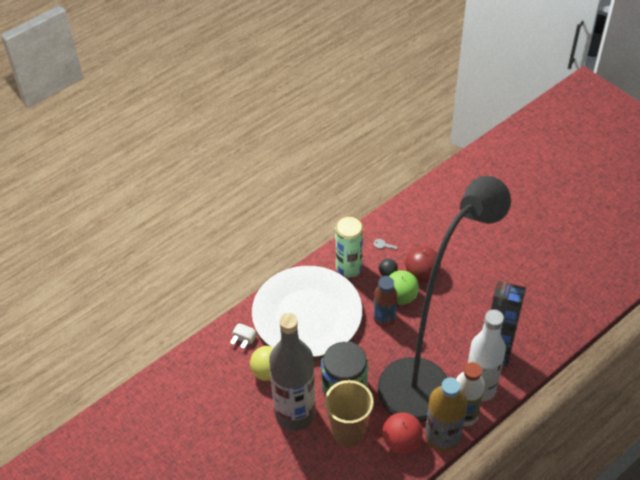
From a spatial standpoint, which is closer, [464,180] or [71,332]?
[464,180]

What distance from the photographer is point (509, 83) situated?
9.927ft

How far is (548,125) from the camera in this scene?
2.35 meters

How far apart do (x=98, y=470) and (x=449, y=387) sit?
64.0 centimetres

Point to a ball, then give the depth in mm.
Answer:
(387, 267), 2064 mm

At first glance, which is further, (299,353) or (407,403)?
(407,403)

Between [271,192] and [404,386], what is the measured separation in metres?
1.41

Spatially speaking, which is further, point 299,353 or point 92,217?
point 92,217

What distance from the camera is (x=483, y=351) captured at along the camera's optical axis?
1.80 metres

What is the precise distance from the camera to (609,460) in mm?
2642

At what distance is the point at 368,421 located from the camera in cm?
189.2

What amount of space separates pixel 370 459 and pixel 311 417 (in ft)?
0.42

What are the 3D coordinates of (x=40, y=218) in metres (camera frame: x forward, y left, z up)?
(3.178, 0.856, 0.066)

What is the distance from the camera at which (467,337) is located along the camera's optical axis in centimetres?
200.1

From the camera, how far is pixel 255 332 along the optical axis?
199.4 cm

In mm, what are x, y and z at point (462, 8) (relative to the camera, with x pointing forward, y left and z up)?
(3762, -516, 839)

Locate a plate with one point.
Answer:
(313, 304)

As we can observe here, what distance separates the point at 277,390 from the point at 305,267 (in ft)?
1.19

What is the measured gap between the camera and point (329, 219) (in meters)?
3.15
